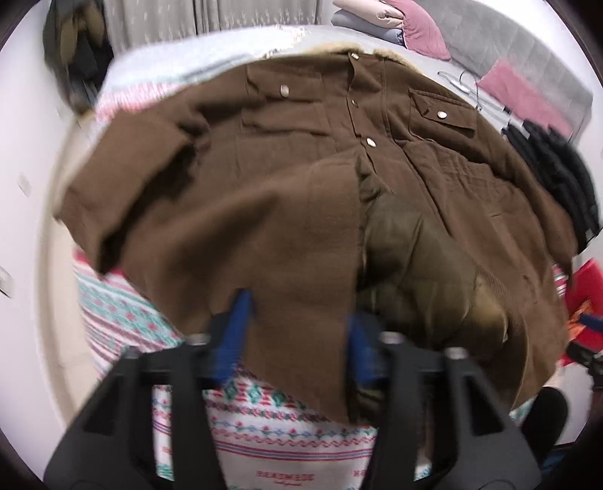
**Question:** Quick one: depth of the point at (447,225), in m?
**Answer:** 0.211

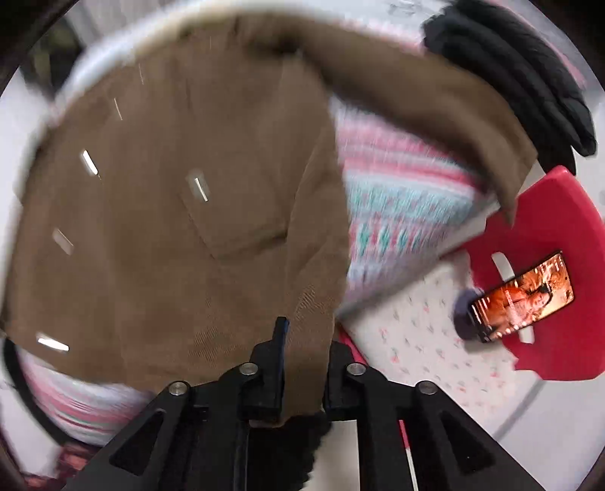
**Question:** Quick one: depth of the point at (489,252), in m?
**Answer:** 0.279

